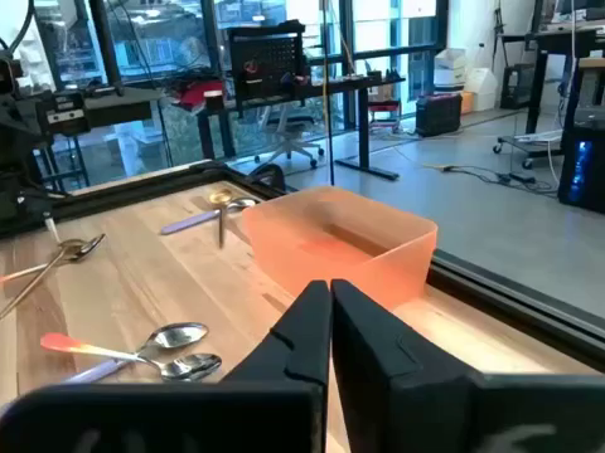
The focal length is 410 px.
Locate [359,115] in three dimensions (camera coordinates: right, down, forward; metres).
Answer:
(0.482, -0.942, 3.469)

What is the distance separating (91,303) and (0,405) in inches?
5.33

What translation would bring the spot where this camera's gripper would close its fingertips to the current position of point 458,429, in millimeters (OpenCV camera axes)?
(8, 1, -69)

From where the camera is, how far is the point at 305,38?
2.54m

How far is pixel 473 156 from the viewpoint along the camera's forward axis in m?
3.74

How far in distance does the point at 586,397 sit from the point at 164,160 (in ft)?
12.80

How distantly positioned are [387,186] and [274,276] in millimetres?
2890

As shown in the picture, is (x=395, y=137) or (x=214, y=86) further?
(x=395, y=137)

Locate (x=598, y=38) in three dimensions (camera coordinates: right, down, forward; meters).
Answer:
(2.085, -1.332, 2.924)

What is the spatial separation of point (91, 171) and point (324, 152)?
6.941ft

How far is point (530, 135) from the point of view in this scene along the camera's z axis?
11.463 ft

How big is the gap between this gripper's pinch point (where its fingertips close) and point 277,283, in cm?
33.4

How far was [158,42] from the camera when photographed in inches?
130.09

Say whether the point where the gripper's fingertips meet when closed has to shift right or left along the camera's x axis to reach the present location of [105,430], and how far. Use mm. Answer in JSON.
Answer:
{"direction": "left", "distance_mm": 25}

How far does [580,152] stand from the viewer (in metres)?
2.50

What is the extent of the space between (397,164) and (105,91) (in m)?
2.98

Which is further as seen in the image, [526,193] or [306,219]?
[526,193]

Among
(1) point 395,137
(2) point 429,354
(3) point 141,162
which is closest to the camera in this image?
(2) point 429,354

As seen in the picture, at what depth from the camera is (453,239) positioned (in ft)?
7.70

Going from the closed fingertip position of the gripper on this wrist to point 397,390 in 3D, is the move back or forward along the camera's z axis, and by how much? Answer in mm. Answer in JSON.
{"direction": "back", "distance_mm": 53}

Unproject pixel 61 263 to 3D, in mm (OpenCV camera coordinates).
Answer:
(-316, 49, 523)

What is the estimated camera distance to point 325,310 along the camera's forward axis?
0.08 meters

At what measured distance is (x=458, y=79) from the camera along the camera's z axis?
534.0 centimetres

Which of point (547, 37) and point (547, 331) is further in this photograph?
point (547, 37)

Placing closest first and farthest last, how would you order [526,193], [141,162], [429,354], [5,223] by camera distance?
[429,354] → [5,223] → [526,193] → [141,162]

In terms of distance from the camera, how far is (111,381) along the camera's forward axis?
0.32m

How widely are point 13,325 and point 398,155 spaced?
12.519 feet
